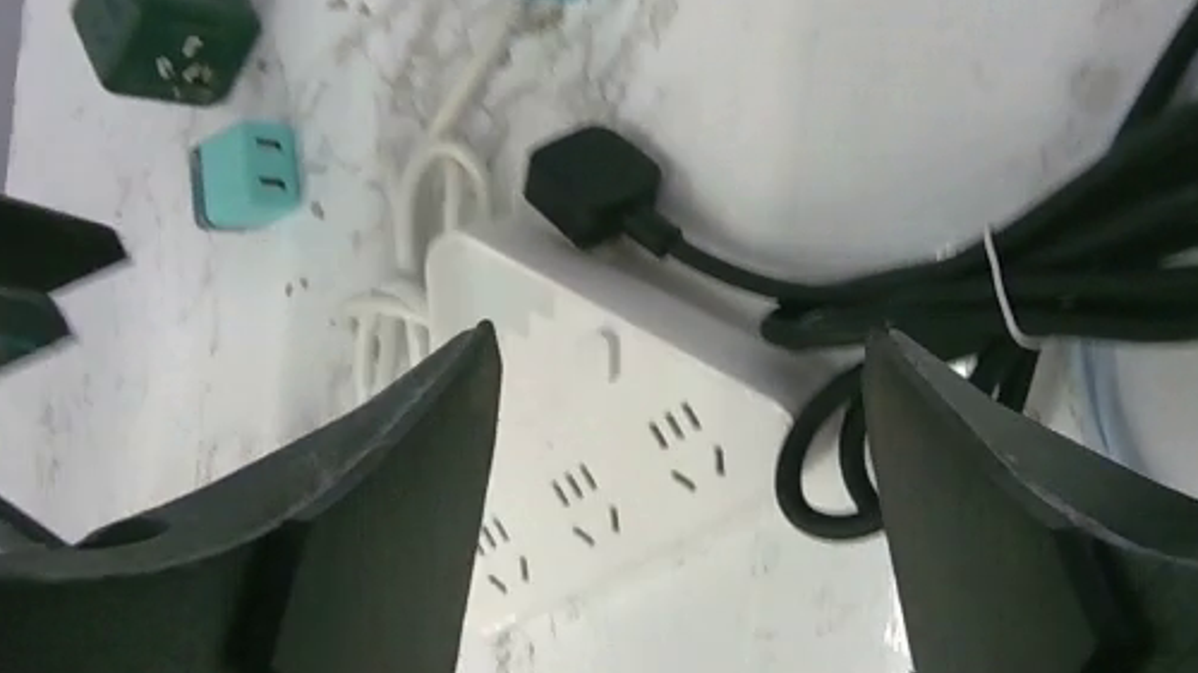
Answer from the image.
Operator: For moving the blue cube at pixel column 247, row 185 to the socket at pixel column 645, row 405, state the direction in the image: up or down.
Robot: down
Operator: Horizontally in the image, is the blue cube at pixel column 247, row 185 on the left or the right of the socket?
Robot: left
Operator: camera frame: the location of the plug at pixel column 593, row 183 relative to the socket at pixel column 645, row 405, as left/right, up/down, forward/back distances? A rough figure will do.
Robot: left 2 centimetres, then up 6 centimetres, then forward 3 centimetres
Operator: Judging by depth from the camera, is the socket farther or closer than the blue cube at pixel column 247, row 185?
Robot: closer
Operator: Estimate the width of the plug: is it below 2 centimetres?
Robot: no
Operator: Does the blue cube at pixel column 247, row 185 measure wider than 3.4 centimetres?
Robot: yes
